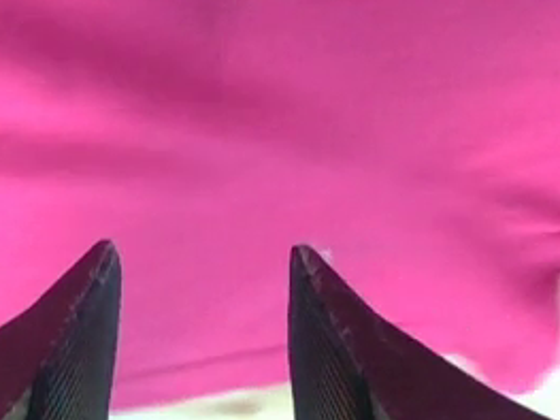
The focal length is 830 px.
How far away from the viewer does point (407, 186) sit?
0.673 ft

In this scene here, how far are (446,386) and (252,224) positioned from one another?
13.1 centimetres

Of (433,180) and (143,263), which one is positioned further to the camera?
(143,263)

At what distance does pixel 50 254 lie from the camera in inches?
8.70

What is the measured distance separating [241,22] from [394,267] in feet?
0.343

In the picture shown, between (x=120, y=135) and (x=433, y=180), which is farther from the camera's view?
(x=433, y=180)

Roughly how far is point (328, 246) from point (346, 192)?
0.025 meters

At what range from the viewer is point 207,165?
0.633 feet

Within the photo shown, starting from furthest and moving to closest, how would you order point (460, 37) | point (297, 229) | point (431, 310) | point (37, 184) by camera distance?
point (431, 310) > point (297, 229) > point (37, 184) > point (460, 37)

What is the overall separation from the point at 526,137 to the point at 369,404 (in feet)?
0.416

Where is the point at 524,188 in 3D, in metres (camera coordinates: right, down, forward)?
(0.060, -0.006, 0.210)

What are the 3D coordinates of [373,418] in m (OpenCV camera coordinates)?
(0.008, 0.019, 0.079)

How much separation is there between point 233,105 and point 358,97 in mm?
27

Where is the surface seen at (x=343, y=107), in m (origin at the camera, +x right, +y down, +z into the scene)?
(0.013, -0.022, 0.180)

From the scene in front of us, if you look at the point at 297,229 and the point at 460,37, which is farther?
the point at 297,229

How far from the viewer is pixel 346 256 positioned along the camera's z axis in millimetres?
233

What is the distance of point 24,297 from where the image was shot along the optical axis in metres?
0.240

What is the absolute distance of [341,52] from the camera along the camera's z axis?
6.56 inches

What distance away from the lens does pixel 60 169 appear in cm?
18.8

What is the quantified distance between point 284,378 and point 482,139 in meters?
0.138

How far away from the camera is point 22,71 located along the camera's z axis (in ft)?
0.522

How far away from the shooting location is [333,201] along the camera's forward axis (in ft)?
0.686

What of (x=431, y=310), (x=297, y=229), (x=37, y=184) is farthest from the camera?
(x=431, y=310)
